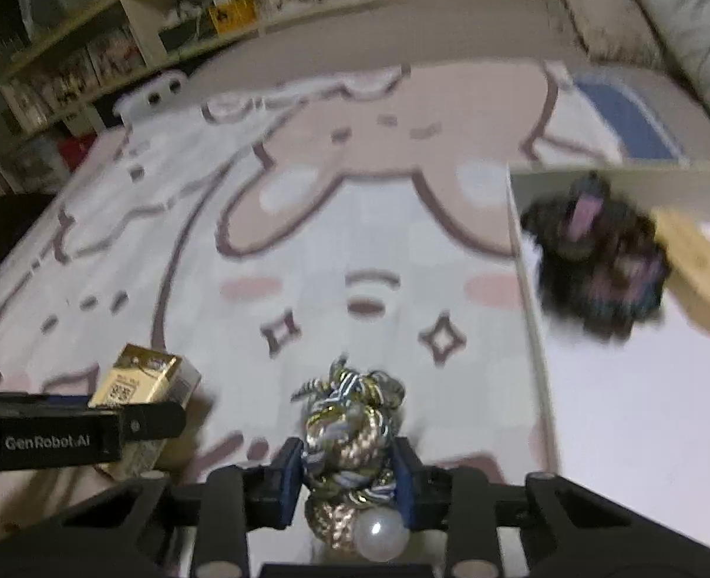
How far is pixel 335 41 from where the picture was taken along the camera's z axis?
735mm

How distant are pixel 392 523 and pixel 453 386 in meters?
0.123

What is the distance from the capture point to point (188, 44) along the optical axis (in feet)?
3.499

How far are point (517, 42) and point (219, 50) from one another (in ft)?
2.684

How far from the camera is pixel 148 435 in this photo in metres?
0.164

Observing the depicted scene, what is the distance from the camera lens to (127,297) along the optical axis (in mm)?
335

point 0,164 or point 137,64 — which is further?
point 0,164

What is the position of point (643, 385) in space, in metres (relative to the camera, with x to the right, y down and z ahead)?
(0.148, 0.045, 0.185)

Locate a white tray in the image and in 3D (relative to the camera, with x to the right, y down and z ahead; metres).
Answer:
[665,461], at (0.146, 0.075, 0.155)

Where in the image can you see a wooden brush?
[703,273]

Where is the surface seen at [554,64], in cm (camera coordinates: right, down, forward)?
(24.7, -28.8, 45.8)

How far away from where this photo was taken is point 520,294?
25.3 centimetres

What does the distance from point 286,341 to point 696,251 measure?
0.861 ft

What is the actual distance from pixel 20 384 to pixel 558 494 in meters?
0.389

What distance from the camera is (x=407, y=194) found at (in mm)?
340

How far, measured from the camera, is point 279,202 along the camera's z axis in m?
0.372

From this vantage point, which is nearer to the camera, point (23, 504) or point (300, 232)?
point (23, 504)

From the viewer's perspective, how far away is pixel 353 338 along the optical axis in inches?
10.19

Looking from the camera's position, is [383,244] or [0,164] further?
[0,164]

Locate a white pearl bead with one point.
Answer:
(380, 537)
